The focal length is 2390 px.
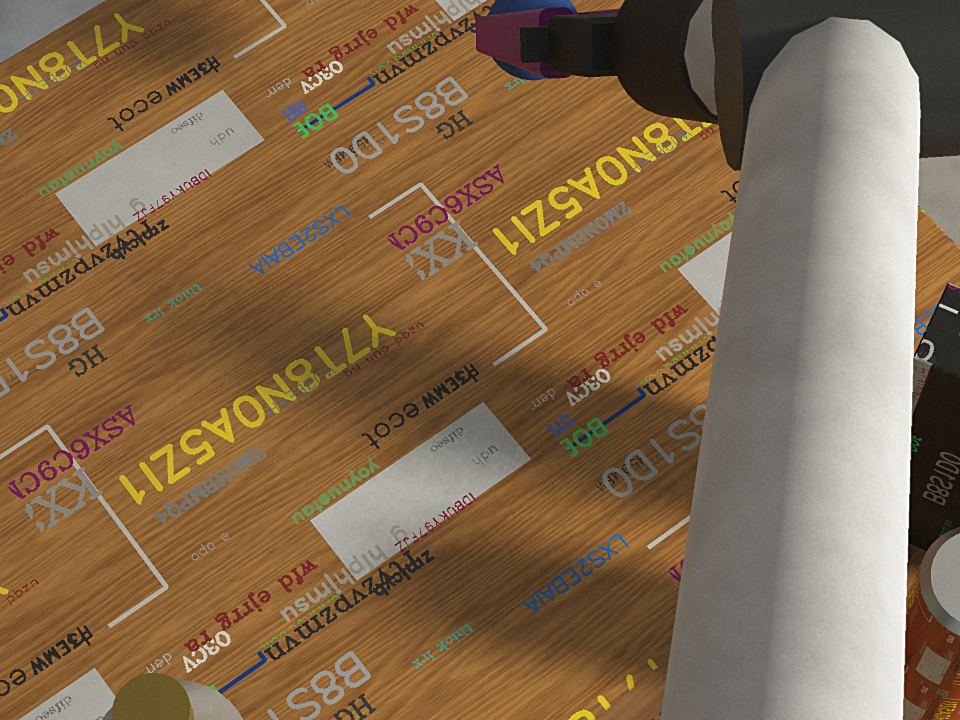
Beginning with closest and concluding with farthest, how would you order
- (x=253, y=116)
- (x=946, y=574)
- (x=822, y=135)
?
(x=822, y=135) → (x=946, y=574) → (x=253, y=116)

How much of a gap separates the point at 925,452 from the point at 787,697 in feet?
1.720

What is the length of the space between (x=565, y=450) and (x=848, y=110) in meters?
0.417

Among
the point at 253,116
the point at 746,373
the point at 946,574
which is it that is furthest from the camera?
the point at 253,116

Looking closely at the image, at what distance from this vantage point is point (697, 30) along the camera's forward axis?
3.071 ft

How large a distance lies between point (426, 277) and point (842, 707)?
68.1 centimetres

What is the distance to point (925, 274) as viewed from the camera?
4.037 ft

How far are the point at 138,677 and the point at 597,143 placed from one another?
1.506ft

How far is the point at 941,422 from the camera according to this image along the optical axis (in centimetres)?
104.5

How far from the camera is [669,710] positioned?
59.3cm

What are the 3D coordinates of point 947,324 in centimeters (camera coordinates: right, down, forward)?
(19.8, -1.5, 101.5)

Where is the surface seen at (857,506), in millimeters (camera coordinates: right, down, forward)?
(100, 39, 634)

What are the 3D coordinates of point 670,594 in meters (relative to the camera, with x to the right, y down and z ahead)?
(0.092, 0.113, 1.154)

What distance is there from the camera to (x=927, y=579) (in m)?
1.014

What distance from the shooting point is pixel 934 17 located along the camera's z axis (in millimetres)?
853

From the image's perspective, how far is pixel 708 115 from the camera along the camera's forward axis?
956 millimetres

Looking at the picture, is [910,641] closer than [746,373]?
No

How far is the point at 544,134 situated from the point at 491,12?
124mm

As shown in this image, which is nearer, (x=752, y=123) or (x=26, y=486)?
(x=752, y=123)

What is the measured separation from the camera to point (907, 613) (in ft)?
3.435

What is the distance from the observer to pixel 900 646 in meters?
0.610

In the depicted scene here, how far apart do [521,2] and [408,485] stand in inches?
9.52

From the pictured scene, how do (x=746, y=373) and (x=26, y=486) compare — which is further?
(x=26, y=486)
